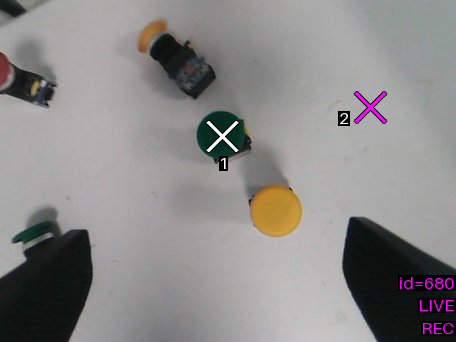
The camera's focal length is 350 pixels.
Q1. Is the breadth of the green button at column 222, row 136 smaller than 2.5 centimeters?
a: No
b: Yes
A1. a

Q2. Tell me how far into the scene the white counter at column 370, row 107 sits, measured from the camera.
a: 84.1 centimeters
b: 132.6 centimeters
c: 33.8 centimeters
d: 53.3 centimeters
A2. c

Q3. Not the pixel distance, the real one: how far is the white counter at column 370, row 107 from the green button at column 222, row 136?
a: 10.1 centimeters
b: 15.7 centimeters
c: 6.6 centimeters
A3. b

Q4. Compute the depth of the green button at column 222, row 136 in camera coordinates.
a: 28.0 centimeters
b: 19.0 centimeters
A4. a

